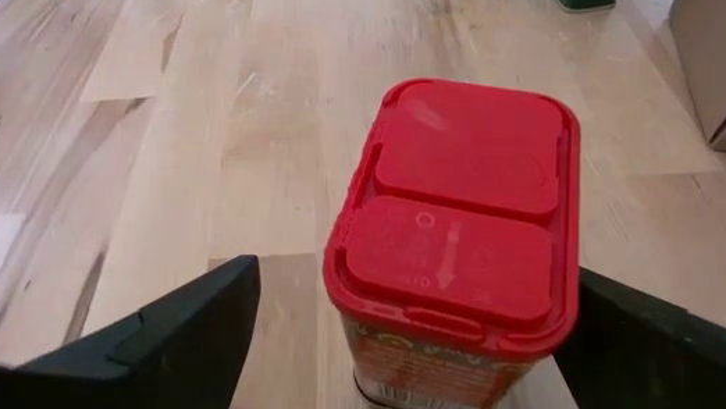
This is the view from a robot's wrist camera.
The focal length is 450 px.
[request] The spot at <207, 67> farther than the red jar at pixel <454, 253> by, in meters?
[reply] 0.174 meters.
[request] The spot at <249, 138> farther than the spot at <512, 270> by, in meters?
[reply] 0.141 meters.
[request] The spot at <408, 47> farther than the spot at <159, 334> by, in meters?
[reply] 0.190 meters.
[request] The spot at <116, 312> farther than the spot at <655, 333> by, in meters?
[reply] 0.101 meters.
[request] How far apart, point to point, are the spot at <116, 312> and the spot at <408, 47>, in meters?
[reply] 0.196 meters.
